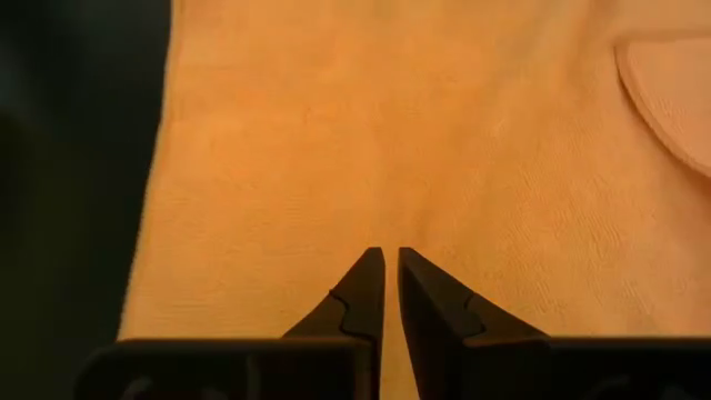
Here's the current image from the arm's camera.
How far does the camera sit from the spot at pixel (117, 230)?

About 14.2 centimeters.

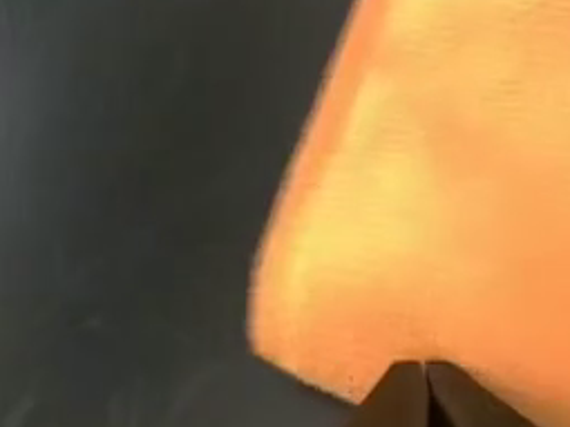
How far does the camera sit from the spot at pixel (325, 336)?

About 12.5 centimeters.

